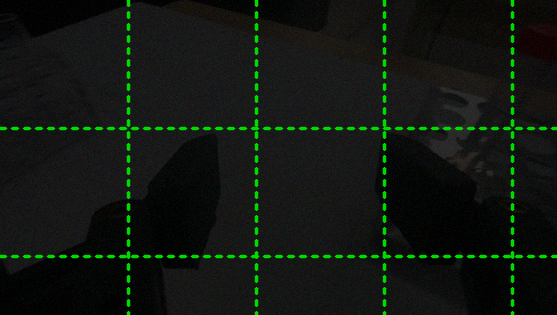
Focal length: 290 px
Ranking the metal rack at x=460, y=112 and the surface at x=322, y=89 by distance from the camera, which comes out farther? the surface at x=322, y=89
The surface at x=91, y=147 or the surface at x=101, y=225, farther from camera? the surface at x=91, y=147
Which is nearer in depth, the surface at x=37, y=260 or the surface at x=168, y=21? the surface at x=37, y=260
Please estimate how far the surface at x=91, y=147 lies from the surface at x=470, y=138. 0.300 m
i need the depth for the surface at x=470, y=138 0.169 m
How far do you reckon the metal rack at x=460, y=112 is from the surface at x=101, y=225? 0.207 m
